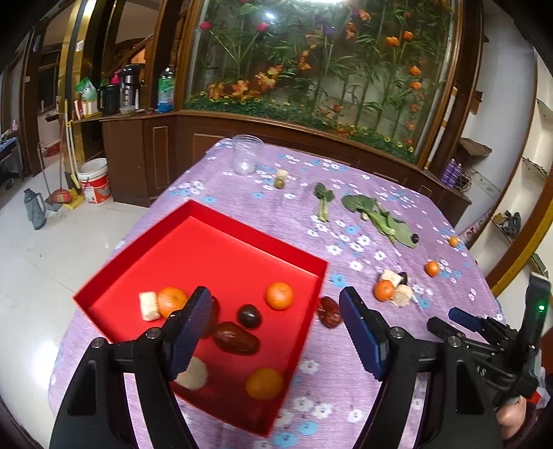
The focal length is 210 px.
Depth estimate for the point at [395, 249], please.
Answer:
About 15.5 in.
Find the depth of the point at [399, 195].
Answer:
About 25.9 in.
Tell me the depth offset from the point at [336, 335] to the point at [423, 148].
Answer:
About 39.0 in.
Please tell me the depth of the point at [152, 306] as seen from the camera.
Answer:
About 7.2 in.
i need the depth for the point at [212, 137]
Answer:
About 50.4 in.
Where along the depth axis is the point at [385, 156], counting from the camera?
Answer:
About 49.9 in.
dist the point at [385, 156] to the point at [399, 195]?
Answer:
About 31.2 in.
